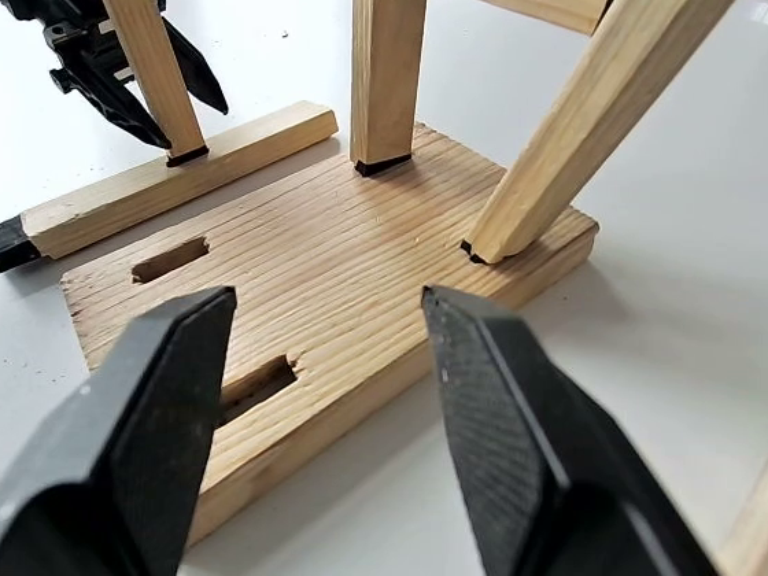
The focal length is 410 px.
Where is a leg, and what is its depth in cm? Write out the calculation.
Pixel: (388, 7)
Edge pixels: (354, 45), (419, 46)
Apparent span = sqrt((419 - 354)**2 + (46 - 45)**2) = 65 px
Real span ~ 3.2 cm
Distance from the camera = focal length * real span / apparent span = 410 * 3.2 / 65 = 20.2 cm
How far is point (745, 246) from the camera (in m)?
0.22
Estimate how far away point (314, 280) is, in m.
0.19
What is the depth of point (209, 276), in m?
0.19
